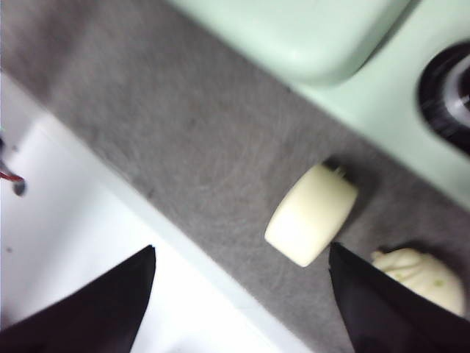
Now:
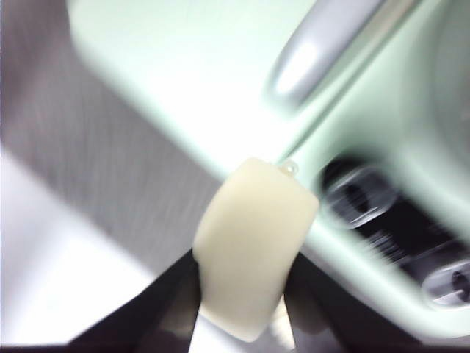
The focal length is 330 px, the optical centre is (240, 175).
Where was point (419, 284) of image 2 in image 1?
out of view
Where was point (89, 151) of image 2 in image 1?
[133, 101]
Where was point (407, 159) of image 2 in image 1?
out of view
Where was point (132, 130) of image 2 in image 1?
[179, 73]
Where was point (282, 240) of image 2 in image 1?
moved
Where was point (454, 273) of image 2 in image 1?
out of view
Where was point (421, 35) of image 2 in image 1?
out of view
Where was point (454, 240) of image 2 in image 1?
out of view
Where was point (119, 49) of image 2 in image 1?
out of view
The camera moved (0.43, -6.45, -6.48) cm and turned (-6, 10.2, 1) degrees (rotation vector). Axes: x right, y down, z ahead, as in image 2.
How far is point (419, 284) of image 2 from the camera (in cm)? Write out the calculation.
Same point in image 1: out of view, so can't triangulate
Estimated depth ≈ 22.4 cm
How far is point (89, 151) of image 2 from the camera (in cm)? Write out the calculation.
Same point in image 1: (133, 101)
Lens distortion: small
Corrected for the turn = (133, 101) rotated by (6, -10.2, -1) degrees = (57, 59)
Shift in y = 59 − 151 = -92 px
Pixels from centre = 59 − 175 = -116 px
Depth = (focal length × move down − pixels from centre × move ahead) / shift = (330 × (-6.45) − (-116) × (-6.48)) / (-92) = (-2128.5 − 751.68) / (-92) = -2880.18 / (-92) = 31.3 cm
